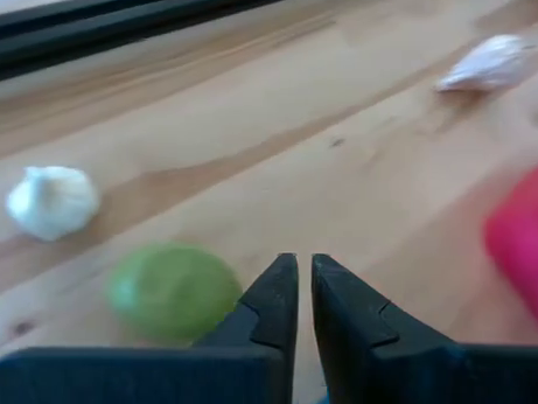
the white garlic bulb near column 54, row 199 z-depth	0.166 m.
the green fruit near column 173, row 291 camera depth	0.152 m.
width of the white garlic bulb near column 54, row 199	0.032 m.
